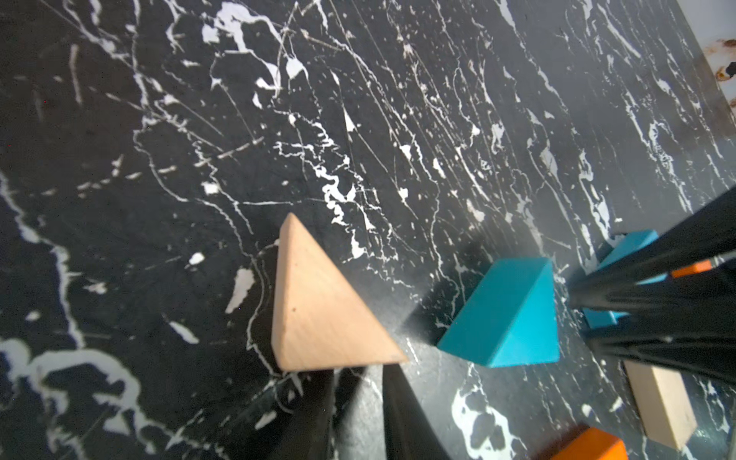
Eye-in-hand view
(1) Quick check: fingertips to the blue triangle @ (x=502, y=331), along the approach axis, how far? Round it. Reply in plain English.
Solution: Along where the gripper points, the separation between its tips and the blue triangle @ (x=502, y=331) is 1 centimeter.
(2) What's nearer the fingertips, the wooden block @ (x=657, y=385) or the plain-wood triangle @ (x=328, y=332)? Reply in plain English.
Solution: Comparing the wooden block @ (x=657, y=385) with the plain-wood triangle @ (x=328, y=332), the fingertips are nearer to the plain-wood triangle.
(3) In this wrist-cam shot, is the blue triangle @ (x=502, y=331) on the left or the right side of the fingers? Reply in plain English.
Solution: To grasp the blue triangle @ (x=502, y=331), the jaws have to slide right.
